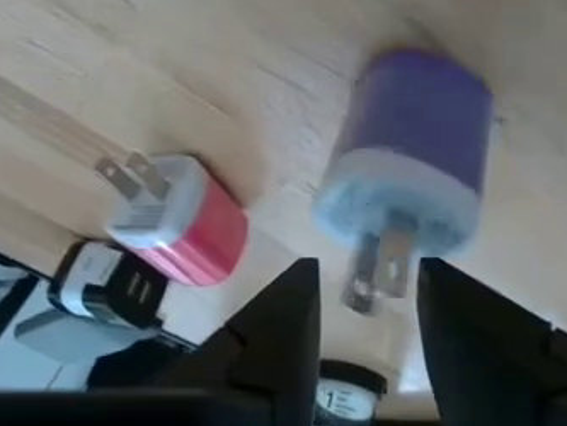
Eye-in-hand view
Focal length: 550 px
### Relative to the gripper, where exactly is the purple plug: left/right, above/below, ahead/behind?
0.3 in to the right; 0.9 in up; 0.3 in forward

